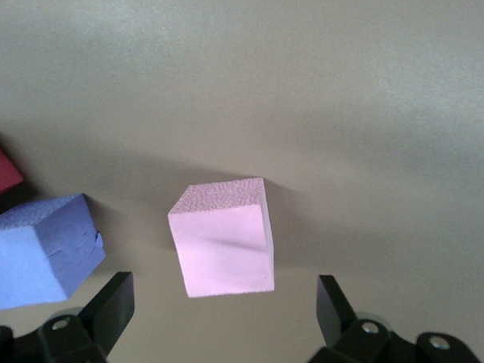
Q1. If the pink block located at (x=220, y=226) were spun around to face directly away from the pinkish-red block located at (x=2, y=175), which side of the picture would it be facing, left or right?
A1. right

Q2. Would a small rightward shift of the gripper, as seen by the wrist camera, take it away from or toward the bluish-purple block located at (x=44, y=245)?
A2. away from

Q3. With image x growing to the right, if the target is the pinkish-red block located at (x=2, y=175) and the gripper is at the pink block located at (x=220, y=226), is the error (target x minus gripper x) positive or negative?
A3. negative

